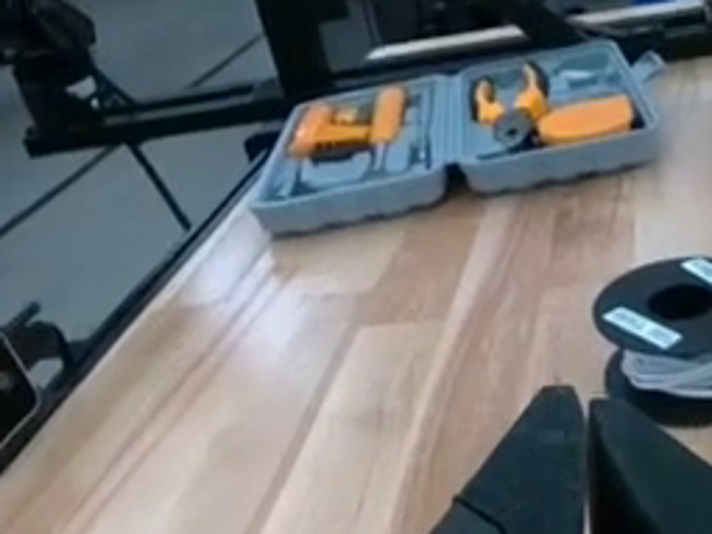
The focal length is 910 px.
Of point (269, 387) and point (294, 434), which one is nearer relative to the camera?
point (294, 434)

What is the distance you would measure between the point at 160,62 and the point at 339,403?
13.619 ft

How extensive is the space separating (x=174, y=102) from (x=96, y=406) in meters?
0.47

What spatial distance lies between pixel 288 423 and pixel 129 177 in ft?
9.71

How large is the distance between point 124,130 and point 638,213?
1.705 ft

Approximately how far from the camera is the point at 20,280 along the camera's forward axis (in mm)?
2702

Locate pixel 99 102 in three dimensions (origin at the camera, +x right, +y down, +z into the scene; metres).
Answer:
(-0.227, -0.149, 0.864)

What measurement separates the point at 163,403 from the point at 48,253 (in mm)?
2541

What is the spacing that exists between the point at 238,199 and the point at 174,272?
98mm

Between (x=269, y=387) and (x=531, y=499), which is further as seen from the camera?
(x=269, y=387)

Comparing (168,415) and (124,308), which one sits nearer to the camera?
(168,415)

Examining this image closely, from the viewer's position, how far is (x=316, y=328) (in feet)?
1.49

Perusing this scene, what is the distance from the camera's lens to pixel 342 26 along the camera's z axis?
8.845ft

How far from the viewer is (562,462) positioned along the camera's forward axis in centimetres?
8.2

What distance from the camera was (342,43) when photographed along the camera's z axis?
2.72 m

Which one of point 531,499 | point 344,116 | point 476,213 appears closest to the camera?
point 531,499

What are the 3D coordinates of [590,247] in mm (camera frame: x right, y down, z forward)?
(120, -10, 448)

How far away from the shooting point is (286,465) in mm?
367

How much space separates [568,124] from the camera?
53.1 cm

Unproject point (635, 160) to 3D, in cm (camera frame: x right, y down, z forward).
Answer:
(16.3, -6.2, 50.9)

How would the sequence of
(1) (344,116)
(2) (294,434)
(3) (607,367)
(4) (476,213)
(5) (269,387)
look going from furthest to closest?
(1) (344,116)
(4) (476,213)
(5) (269,387)
(2) (294,434)
(3) (607,367)

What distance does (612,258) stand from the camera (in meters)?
0.43

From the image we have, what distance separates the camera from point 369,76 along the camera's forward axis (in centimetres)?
77.3
